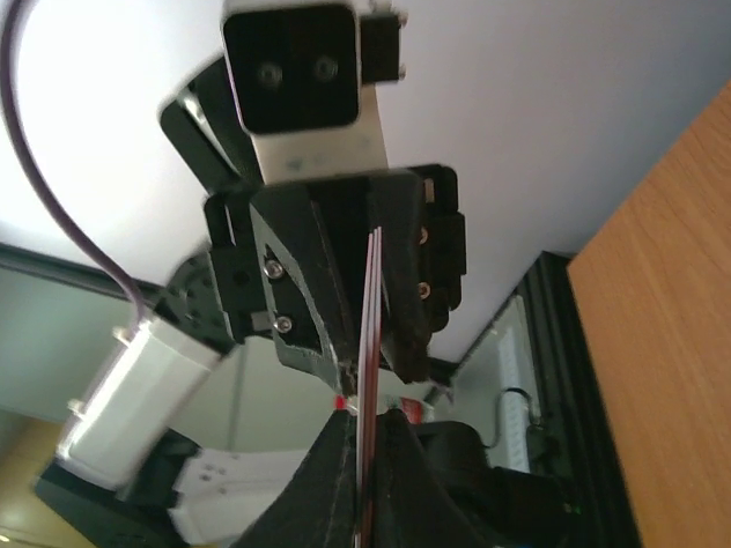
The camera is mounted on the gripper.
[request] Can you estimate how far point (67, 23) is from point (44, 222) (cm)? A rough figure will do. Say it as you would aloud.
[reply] thirty-three centimetres
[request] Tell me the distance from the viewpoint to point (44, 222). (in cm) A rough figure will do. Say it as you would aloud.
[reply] sixty-six centimetres
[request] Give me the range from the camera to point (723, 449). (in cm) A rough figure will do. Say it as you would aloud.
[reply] twenty-seven centimetres
